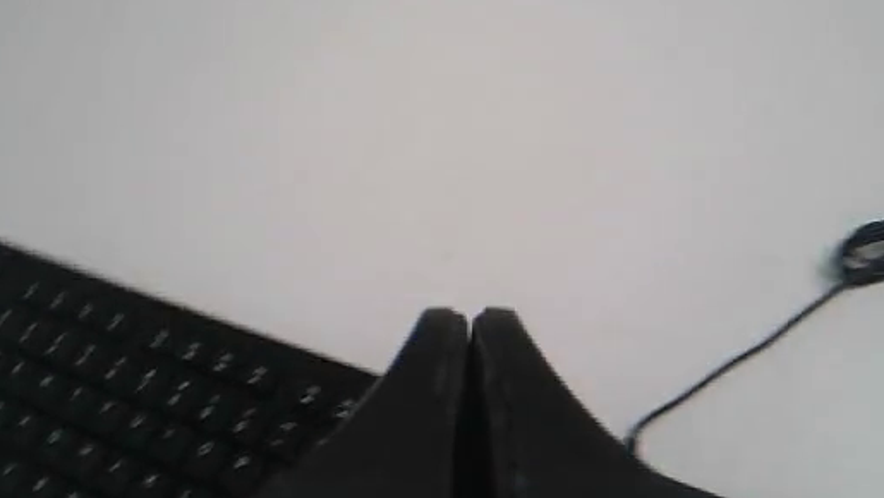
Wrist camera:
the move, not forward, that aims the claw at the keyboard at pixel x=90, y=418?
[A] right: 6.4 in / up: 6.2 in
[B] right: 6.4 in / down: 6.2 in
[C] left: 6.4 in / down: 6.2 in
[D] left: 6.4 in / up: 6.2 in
C

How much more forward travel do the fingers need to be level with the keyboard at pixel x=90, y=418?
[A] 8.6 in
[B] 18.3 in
A

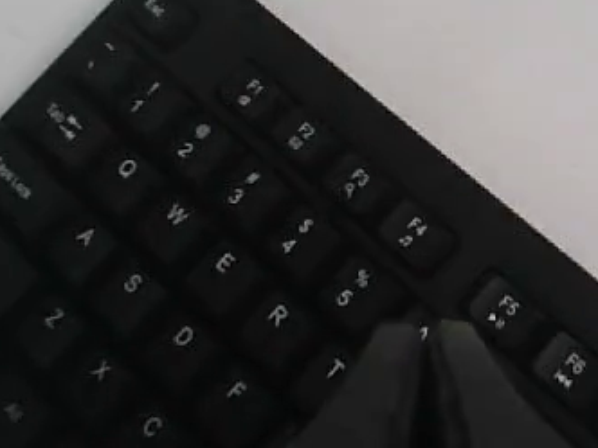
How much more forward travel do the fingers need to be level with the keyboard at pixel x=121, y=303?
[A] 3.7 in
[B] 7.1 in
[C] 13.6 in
A

